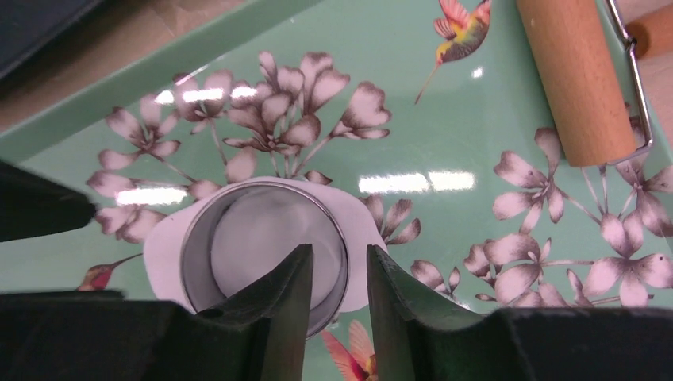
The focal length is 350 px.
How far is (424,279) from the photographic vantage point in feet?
0.669

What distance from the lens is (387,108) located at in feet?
0.649

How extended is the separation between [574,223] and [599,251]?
0.078 feet

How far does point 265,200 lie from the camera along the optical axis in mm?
194

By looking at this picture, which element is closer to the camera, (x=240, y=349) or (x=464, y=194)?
(x=240, y=349)

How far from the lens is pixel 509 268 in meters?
0.205

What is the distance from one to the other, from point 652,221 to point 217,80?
27.1 cm

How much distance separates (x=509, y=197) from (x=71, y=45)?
27.0cm

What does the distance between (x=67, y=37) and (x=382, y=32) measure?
180mm

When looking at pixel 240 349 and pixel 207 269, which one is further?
pixel 207 269

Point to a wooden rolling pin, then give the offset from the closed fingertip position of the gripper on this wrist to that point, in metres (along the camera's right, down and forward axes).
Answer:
(574, 79), offset (0.119, -0.084, 0.023)

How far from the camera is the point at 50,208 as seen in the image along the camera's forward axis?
10.1 centimetres

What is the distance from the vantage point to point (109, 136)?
0.196 m

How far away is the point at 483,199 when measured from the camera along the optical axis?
202mm

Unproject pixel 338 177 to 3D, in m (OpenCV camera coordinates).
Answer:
(-0.003, -0.010, 0.199)

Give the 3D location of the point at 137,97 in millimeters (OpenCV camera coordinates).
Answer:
(-117, -56, 195)

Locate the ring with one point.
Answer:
(255,239)

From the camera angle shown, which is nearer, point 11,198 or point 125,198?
point 11,198

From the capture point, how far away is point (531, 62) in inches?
7.78
